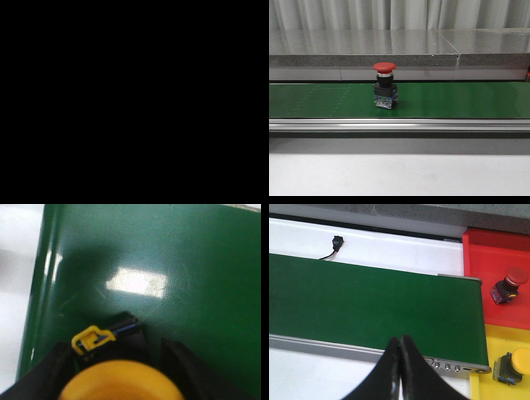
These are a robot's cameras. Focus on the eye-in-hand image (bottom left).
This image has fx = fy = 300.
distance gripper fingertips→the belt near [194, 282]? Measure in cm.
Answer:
about 6.8 centimetres
